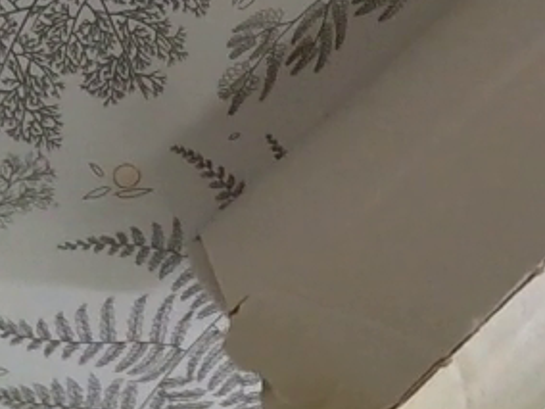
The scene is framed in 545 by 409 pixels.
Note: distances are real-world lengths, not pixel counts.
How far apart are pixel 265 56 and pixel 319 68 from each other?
17 mm

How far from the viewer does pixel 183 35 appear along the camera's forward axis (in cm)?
21.7

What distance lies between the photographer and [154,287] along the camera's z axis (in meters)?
0.23

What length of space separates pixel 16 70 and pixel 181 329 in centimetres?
8.9

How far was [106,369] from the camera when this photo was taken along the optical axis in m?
0.23

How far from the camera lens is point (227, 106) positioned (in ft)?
0.73

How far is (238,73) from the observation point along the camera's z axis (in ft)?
0.73

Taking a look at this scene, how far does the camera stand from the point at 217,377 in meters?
0.24

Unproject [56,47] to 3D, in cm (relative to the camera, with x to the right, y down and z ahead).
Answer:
(-6.0, -4.4, 21.1)

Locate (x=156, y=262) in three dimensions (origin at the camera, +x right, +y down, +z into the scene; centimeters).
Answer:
(-3.4, 1.7, 22.6)

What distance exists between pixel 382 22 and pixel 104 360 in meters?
0.13

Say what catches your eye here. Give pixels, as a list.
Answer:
- paper box (496, 189)

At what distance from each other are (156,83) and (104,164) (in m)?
0.03

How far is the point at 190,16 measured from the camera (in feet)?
0.71

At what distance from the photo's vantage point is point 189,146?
0.22 m
